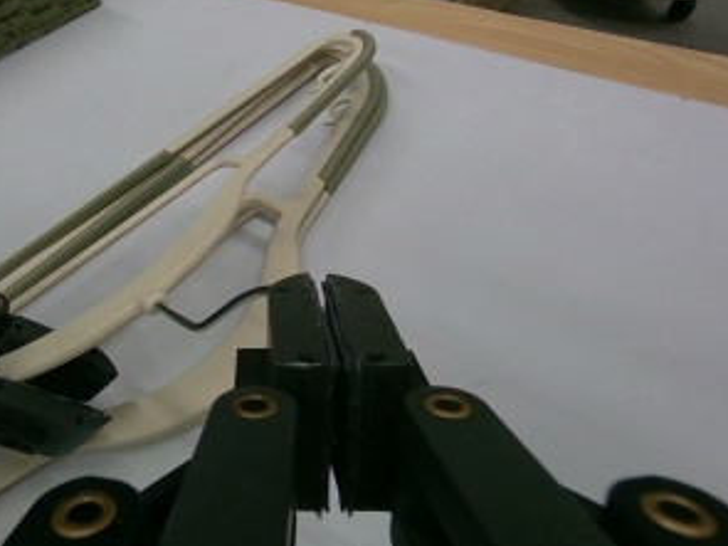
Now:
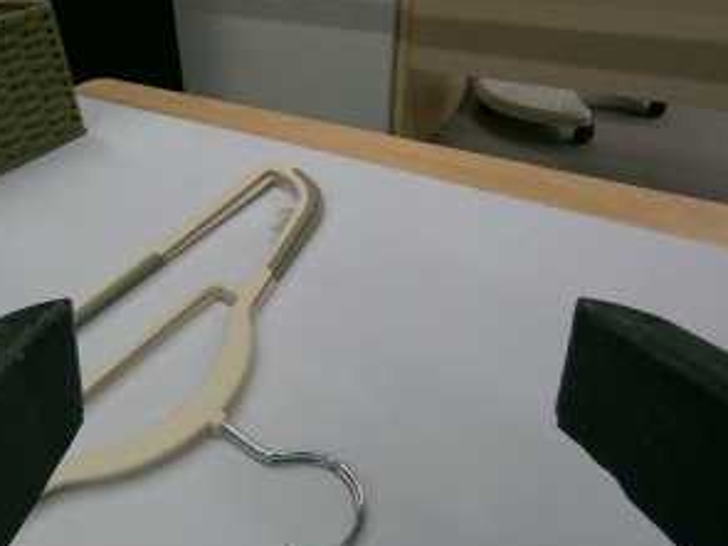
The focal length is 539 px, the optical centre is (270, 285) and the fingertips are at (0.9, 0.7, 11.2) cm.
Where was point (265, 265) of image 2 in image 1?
[316, 174]
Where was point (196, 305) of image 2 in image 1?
[229, 223]
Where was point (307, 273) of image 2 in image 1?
[367, 183]
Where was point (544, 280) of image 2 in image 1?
[677, 200]
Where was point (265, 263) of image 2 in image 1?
[316, 171]
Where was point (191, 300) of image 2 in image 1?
[223, 217]
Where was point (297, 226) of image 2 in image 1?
[356, 123]
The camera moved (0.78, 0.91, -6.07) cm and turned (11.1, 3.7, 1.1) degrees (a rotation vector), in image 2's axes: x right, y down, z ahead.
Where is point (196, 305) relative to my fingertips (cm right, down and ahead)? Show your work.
Match in image 1: (229, 223)
Lens distortion: small
Without the rotation = (229, 223) rotated by (-11.1, -3.7, -1.1) degrees = (194, 329)
Disparity in y = 329 - 305 = 24 px
Pixels from centre = 329 - 285 = 44 px
Depth = (focal length * move down - pixels from centre * move ahead) / disparity = (539 * 0.91 - 44 * (-6.07)) / 24 = (490.49 - (-267.08)) / 24 = 757.57 / 24 = 31.6 cm
Right of the camera = (x - centre x) * depth / focal length = (196 - 270) * 31.6 / 539 = -4.3 cm
Down from the camera = (y - centre y) * depth / focal length = (305 - 285) * 31.6 / 539 = 1.2 cm
From the fingertips = (right, down, depth) - fingertips = (-4.3, 1.2, 31.6) - (0.9, 0.7, 11.2) = (-5.2, 0.5, 20.4) cm
Between the fingers? no
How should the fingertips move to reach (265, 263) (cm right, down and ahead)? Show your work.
Match in image 1: (316, 171)
Lens distortion: small
Without the rotation = (316, 171) rotated by (-11.1, -3.7, -1.1) degrees = (279, 277)
Disparity in x = 279 - 265 = 14 px
Pixels from centre = 279 - 270 = 9 px
Depth = (focal length * move right - pixels from centre * move ahead) / disparity = (539 * 0.78 - 9 * (-6.07)) / 14 = (420.42 - (-54.63)) / 14 = 475.05 / 14 = 33.9 cm
Right of the camera = (x - centre x) * depth / focal length = (265 - 270) * 33.9 / 539 = -0.3 cm
Down from the camera = (y - centre y) * depth / focal length = (263 - 285) * 33.9 / 539 = -1.4 cm
From the fingertips = (right, down, depth) - fingertips = (-0.3, -1.4, 33.9) - (0.9, 0.7, 11.2) = (-1.2, -2.1, 22.7) cm
Between the fingers? no
